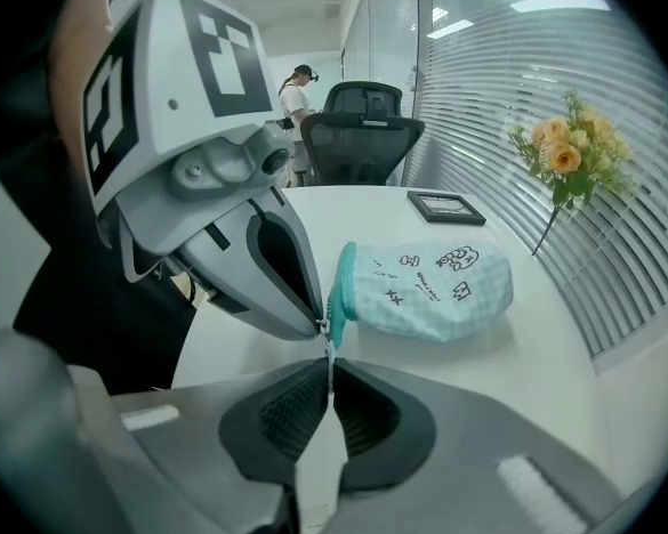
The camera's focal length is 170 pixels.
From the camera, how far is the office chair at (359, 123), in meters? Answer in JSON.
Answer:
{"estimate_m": 0.580}
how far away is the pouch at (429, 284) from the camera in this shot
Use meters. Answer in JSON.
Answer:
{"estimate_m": 0.165}
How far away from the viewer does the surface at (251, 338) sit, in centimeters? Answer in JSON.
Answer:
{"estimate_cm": 17.2}
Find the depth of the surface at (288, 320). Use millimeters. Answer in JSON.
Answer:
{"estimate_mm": 114}
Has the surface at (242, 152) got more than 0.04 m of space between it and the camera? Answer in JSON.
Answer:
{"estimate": true}
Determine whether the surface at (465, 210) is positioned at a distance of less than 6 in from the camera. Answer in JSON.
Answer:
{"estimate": false}
